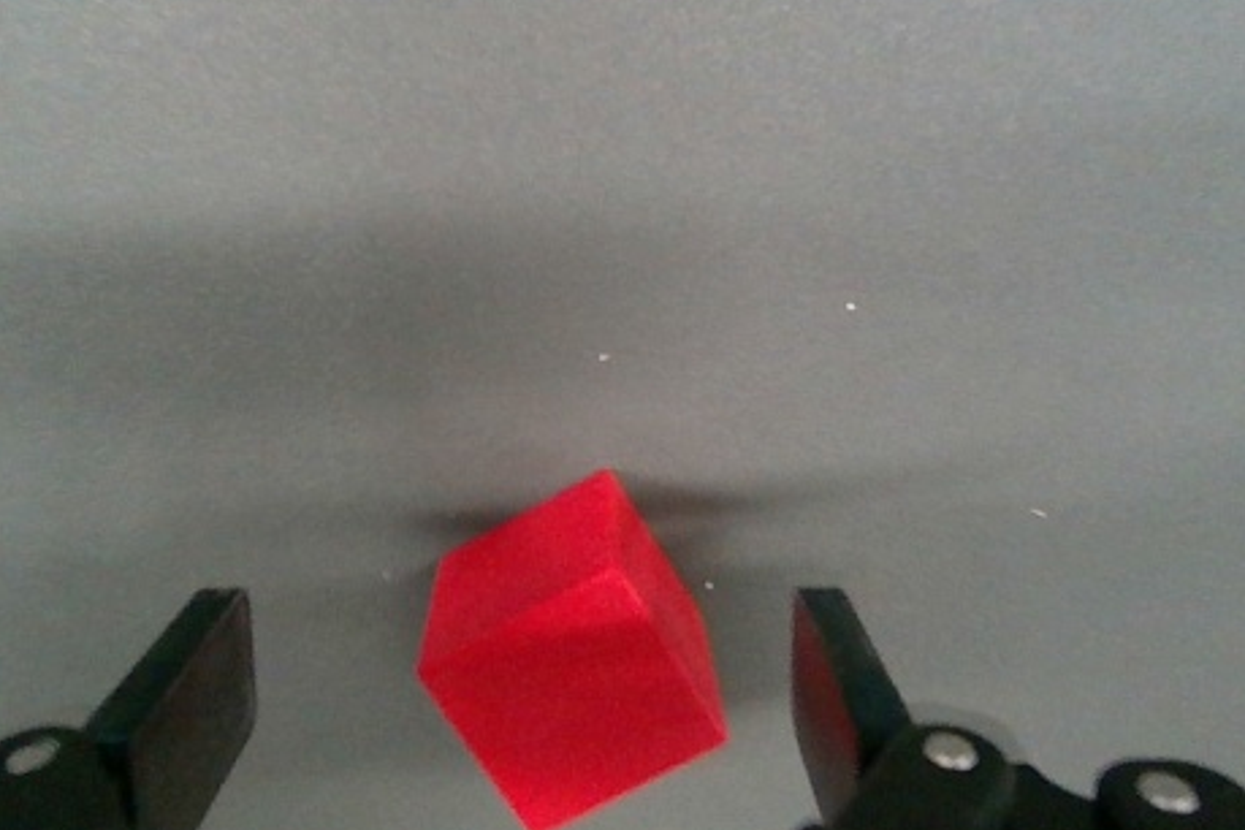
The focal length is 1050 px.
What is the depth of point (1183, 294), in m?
0.178
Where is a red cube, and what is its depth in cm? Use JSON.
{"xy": [570, 687], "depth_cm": 14.6}
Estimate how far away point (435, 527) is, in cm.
18.3
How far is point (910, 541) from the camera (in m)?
0.186
